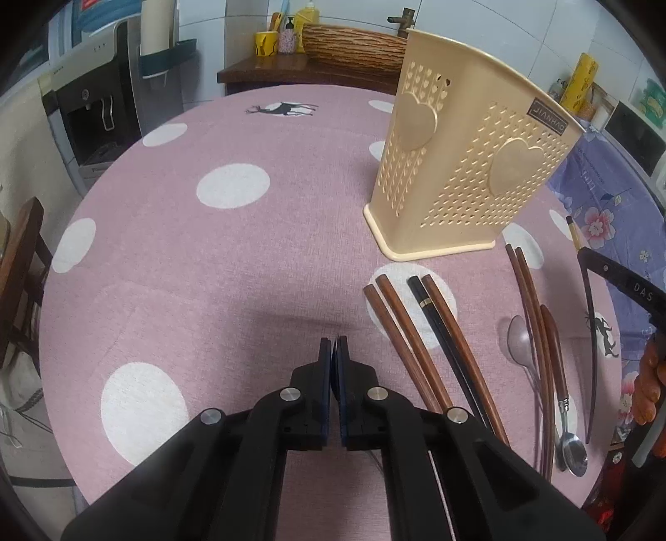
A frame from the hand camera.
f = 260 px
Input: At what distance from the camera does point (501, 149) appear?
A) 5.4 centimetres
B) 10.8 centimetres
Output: B
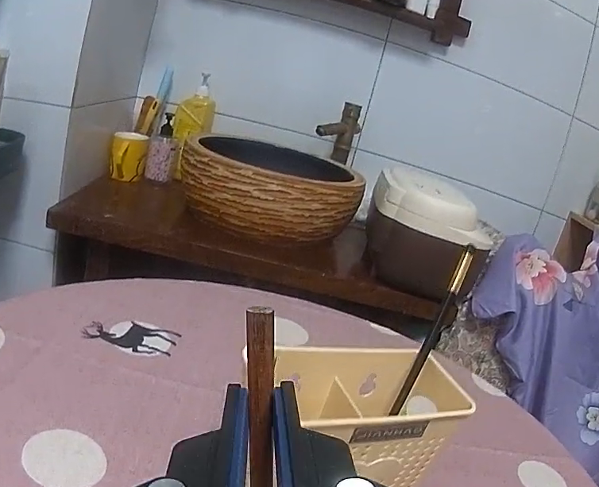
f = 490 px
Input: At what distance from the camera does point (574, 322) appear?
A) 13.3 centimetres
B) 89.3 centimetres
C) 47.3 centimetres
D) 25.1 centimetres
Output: B
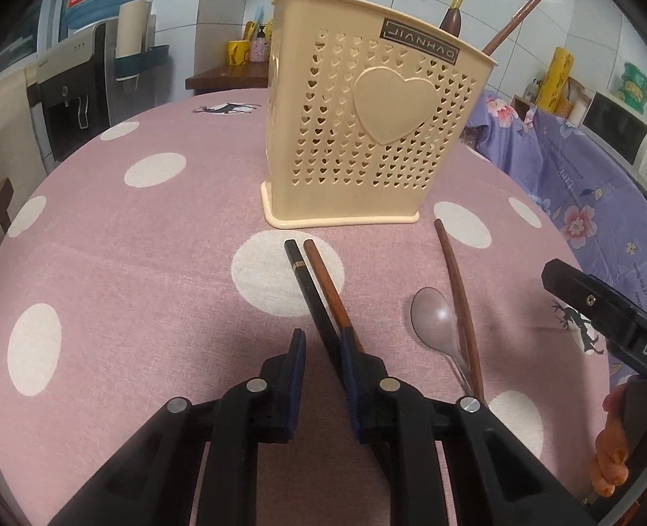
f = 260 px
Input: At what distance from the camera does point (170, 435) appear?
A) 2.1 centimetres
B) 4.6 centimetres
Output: B
